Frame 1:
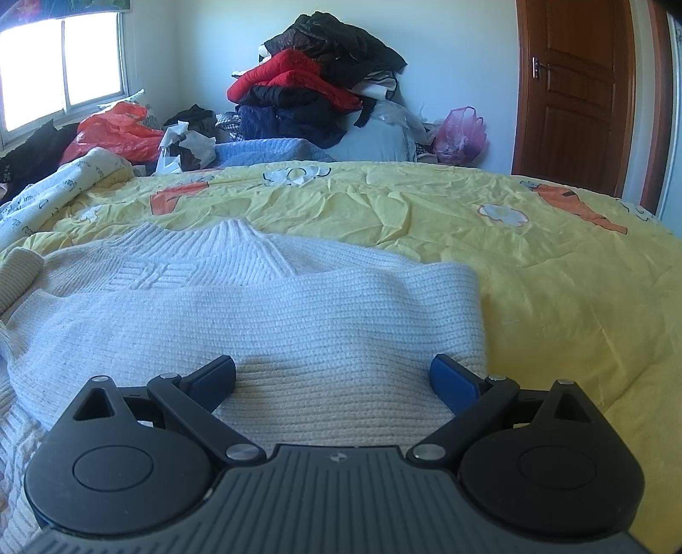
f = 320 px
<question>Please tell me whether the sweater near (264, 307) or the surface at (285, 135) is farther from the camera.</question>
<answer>The surface at (285, 135).</answer>
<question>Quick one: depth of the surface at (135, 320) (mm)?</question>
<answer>Approx. 164mm.</answer>
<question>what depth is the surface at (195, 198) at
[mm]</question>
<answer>Approx. 386mm.</answer>
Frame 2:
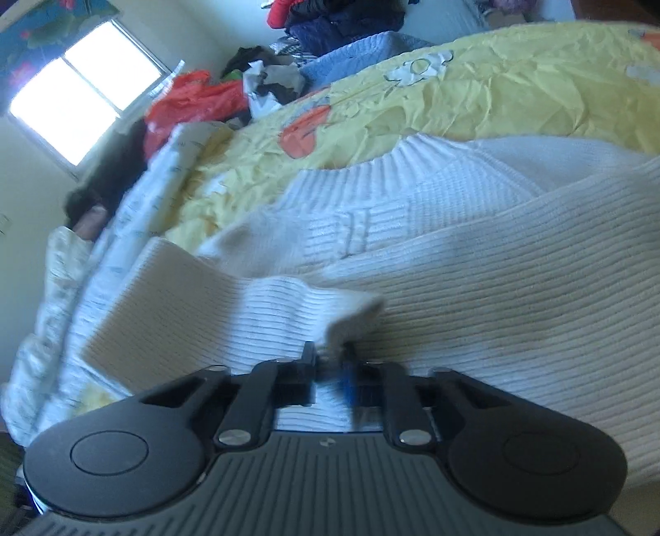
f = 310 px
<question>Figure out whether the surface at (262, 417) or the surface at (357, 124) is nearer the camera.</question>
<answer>The surface at (262, 417).</answer>
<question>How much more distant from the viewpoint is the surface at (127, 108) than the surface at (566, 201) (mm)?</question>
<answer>Approx. 1450mm.</answer>
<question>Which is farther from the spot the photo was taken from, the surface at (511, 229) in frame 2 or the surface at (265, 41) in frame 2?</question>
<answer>The surface at (265, 41) in frame 2.</answer>
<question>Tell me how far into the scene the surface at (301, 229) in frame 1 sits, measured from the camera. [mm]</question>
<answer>Approx. 290mm.</answer>
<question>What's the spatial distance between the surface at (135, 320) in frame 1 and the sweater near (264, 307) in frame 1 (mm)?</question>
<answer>Approx. 83mm.</answer>
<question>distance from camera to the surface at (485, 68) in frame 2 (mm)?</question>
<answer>Approx. 242mm.</answer>
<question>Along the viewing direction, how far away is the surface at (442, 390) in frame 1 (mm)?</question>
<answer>Approx. 120mm.</answer>
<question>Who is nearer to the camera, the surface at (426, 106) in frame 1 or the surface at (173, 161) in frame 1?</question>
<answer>The surface at (173, 161) in frame 1.</answer>
